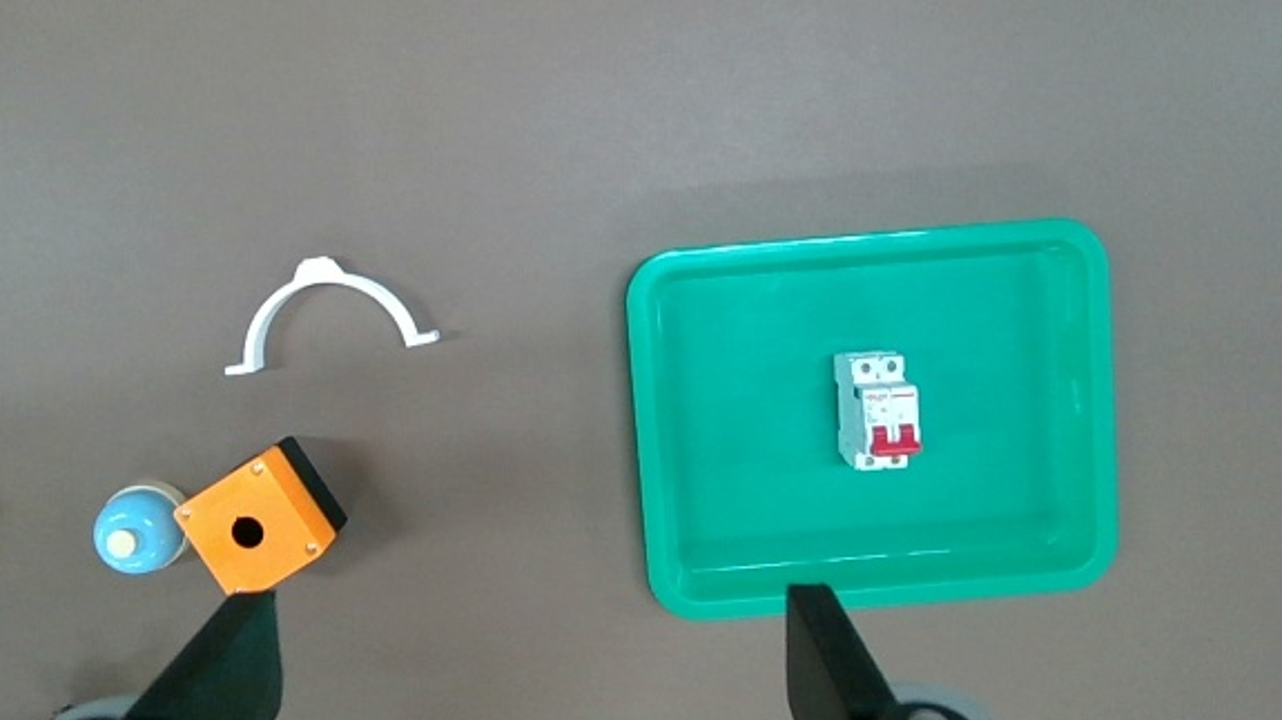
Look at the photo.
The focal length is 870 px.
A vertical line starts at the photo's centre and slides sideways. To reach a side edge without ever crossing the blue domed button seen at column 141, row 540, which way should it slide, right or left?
Right

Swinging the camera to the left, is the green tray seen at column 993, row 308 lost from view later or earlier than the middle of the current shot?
Earlier

